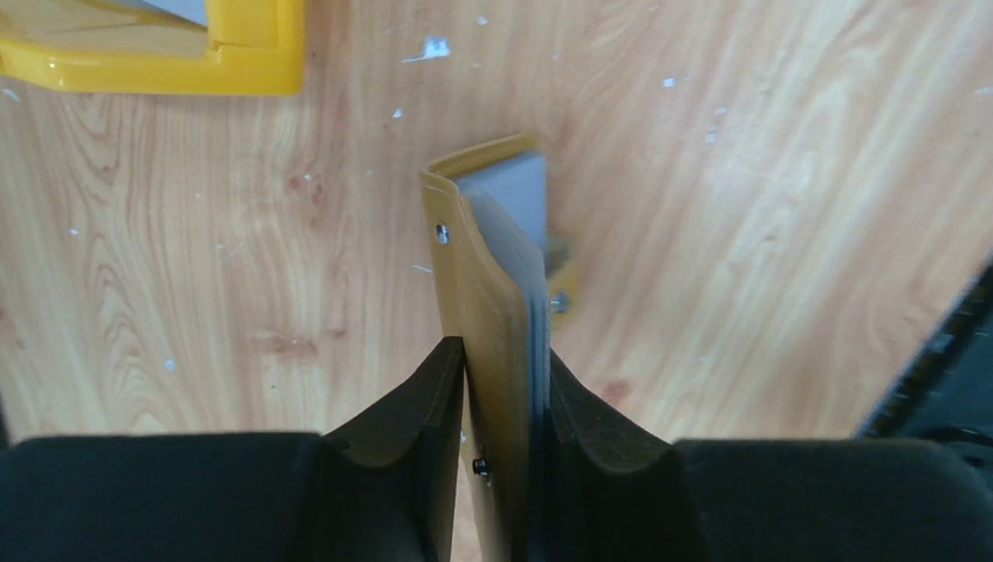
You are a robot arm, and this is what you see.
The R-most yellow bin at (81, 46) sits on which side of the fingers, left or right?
Left
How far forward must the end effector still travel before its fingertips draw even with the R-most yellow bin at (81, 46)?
2 inches
